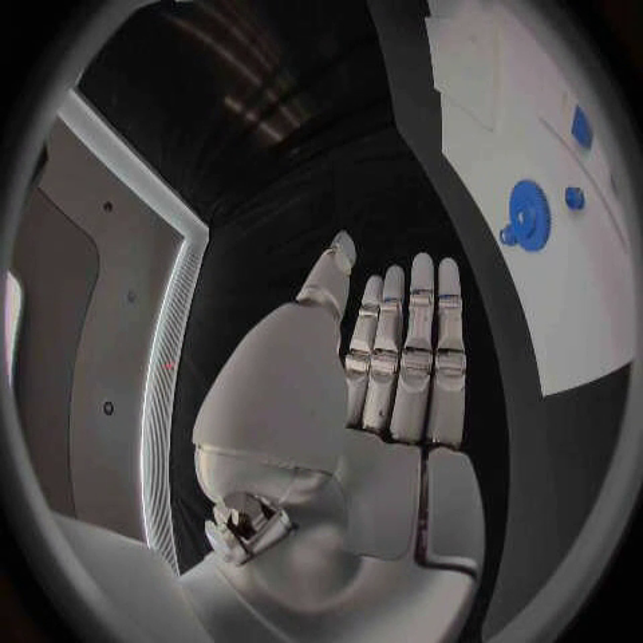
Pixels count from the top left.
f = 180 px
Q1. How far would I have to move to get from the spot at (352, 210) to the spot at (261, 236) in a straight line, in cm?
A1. 62.0cm

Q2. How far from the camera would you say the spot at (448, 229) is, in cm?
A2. 60.8cm

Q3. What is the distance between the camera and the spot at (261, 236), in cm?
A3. 112.2cm

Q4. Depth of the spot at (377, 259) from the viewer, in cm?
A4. 72.3cm

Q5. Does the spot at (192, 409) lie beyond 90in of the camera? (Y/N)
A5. N

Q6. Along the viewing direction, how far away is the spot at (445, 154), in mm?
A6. 266mm

